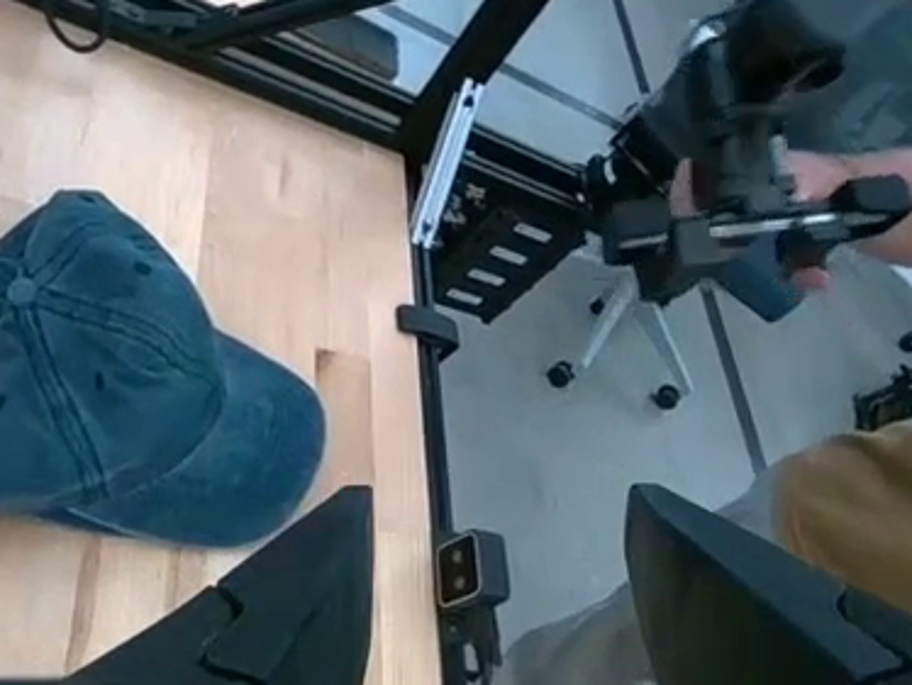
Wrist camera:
| lateral move to align with the hat at column 89, row 413 (cm; use signs: + is right) | -18.7 |
| approach-axis distance from the fingertips to the hat at column 89, row 413 (cm) | 28.6 |
